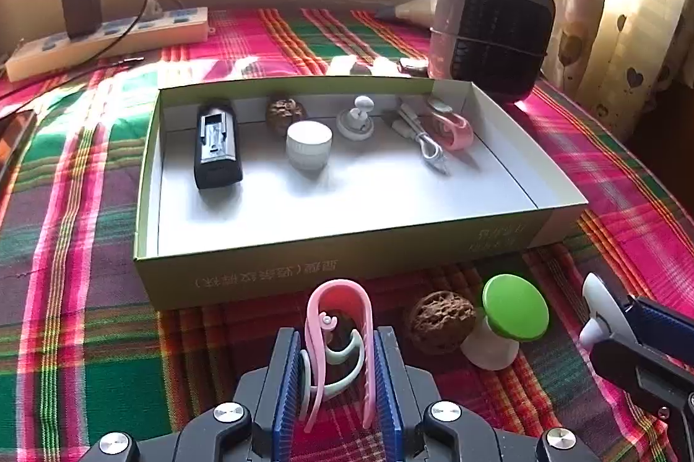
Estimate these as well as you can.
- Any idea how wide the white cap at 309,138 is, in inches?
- I'd put it at 1.0in.
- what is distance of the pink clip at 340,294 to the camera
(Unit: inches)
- Close to 4.9in.
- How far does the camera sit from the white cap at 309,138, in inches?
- 8.6in or so.
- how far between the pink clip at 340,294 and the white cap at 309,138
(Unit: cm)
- ~12.2cm
